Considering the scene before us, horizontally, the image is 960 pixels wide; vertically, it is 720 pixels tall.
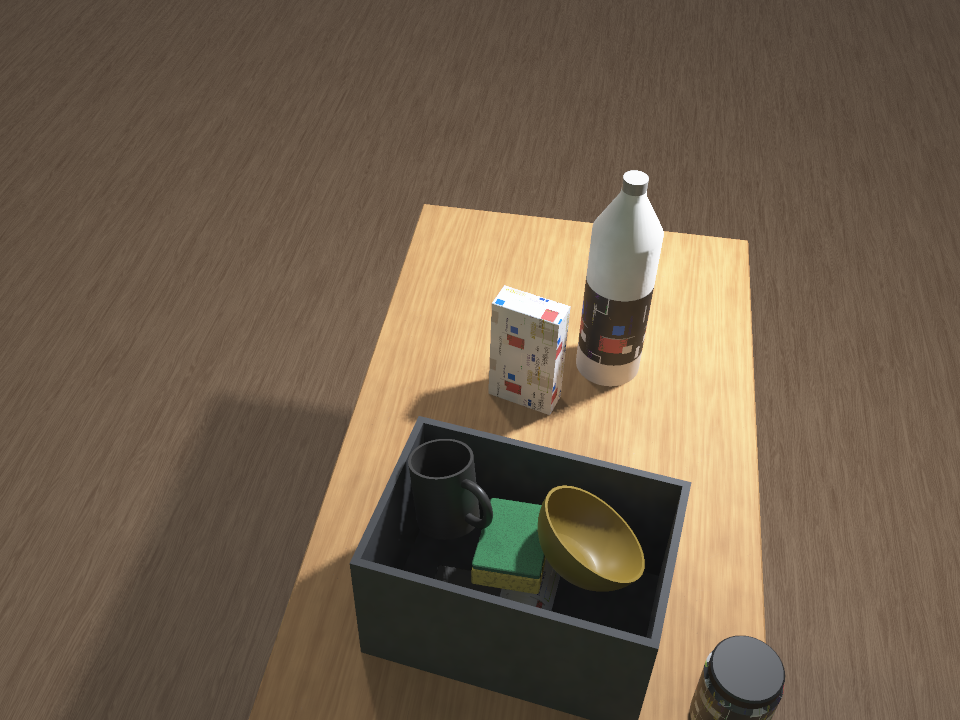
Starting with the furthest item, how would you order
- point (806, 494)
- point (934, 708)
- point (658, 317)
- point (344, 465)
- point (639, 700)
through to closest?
point (806, 494)
point (934, 708)
point (658, 317)
point (344, 465)
point (639, 700)

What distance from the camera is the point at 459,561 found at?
1169 mm

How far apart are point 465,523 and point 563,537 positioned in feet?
0.338

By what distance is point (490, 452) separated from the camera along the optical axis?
3.602 feet

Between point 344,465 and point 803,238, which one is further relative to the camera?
point 803,238

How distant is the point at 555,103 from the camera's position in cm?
335.9

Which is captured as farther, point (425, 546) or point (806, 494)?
point (806, 494)

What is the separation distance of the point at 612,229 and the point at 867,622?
3.935ft

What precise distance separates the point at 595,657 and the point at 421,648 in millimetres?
193

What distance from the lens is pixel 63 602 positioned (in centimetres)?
199.1

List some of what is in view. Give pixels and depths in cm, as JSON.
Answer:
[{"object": "mug", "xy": [448, 495], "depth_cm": 102.4}, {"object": "bowl", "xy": [588, 541], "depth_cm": 105.6}]

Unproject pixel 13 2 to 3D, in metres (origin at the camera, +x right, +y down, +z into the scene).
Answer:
(-1.759, -1.348, 3.797)

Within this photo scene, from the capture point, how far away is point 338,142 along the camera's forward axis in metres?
3.168

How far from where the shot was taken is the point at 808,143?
3216 millimetres

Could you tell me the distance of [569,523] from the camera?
3.460ft

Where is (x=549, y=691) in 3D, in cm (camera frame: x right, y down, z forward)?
(7.1, 33.7, 102.4)

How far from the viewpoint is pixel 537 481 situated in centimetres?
110.8

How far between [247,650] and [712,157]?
2.069 metres
